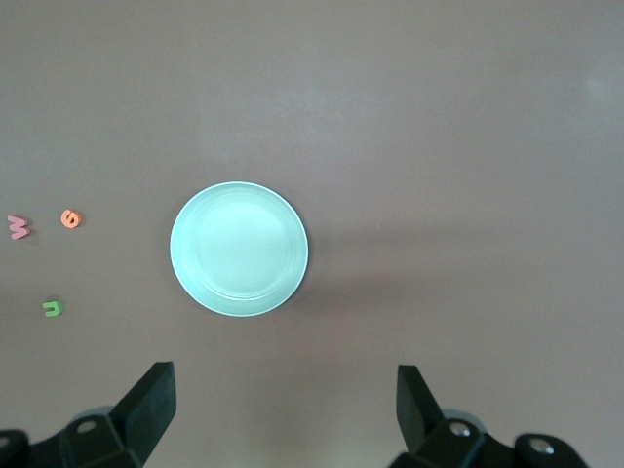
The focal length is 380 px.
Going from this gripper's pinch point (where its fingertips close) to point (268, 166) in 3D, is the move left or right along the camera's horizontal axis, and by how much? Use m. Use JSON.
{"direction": "left", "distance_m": 0.055}

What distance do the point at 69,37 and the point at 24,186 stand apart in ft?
0.74

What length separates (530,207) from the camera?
21.64 inches

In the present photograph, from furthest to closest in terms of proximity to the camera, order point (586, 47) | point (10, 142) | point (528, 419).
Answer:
point (528, 419) > point (10, 142) > point (586, 47)

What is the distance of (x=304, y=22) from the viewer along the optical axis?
51.2 cm

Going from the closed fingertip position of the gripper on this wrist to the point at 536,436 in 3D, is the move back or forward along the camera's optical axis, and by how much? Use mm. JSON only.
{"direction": "back", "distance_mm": 64}

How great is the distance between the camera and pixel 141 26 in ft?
1.69

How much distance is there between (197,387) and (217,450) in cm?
11.9

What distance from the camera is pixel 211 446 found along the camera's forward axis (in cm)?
62.5

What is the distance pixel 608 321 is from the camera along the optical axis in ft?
1.89

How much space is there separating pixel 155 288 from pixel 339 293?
0.28 m

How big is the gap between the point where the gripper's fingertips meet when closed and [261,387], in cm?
48.4

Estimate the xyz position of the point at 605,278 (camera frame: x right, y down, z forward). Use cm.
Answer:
(44.1, 6.5, 56.5)

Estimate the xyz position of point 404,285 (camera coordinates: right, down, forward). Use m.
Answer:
(0.136, 0.075, 0.572)

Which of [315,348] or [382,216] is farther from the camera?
[315,348]

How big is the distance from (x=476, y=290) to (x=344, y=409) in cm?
28.2

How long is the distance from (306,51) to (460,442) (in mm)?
523

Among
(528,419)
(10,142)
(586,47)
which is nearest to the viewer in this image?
(586,47)

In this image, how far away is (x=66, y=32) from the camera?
20.44 inches

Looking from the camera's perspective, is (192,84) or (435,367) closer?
(192,84)

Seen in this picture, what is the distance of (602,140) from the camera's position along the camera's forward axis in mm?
532

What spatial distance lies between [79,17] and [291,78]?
0.994 ft

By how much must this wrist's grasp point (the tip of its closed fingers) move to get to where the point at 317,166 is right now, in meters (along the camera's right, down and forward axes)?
(0.015, -0.160, 0.381)

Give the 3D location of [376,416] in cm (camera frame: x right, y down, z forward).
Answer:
(10.1, 29.4, 61.0)

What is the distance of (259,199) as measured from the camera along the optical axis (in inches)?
21.57

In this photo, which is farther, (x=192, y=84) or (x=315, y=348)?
(x=315, y=348)

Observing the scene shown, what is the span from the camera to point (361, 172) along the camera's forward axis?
0.55 meters
